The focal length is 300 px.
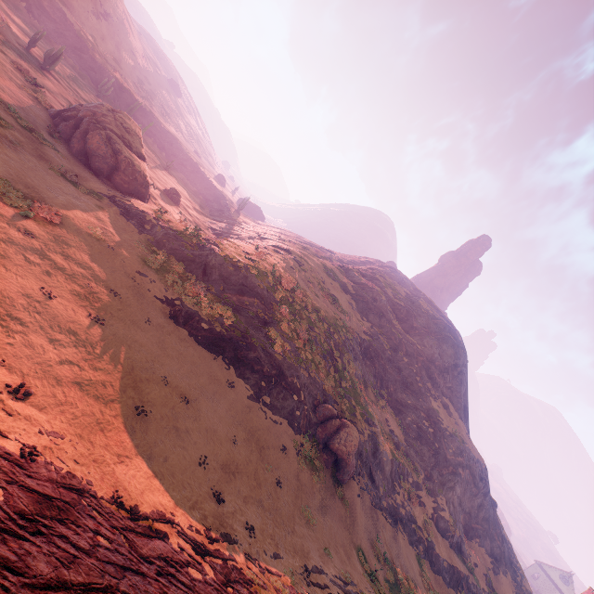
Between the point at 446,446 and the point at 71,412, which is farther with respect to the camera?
the point at 446,446

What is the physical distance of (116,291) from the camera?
16484mm

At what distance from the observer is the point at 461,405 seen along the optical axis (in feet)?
166

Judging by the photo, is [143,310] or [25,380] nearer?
[25,380]

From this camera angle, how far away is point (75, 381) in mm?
10961

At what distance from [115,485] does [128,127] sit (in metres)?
31.1

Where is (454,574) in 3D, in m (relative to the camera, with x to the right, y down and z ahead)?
(14.86, 26.25, 28.05)

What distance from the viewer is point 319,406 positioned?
2428 cm

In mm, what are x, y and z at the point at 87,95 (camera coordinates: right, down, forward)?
(-31887, -30756, 45250)

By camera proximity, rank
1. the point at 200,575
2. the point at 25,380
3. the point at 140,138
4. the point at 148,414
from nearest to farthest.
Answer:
the point at 200,575 < the point at 25,380 < the point at 148,414 < the point at 140,138

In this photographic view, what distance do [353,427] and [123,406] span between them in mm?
18348

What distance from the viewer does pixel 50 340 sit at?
11289mm

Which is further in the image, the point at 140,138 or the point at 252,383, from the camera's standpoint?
the point at 140,138

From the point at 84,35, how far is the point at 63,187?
184ft

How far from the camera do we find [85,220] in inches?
734

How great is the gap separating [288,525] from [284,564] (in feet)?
9.67

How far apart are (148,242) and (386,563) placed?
95.1 ft

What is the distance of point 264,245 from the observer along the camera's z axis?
3766 centimetres

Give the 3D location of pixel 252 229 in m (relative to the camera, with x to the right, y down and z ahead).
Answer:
(-8.83, -13.48, 59.50)

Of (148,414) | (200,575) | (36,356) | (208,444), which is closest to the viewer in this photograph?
(200,575)

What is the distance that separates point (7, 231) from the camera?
13.2 m

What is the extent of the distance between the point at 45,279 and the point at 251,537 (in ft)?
46.1

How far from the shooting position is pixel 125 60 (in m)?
65.3
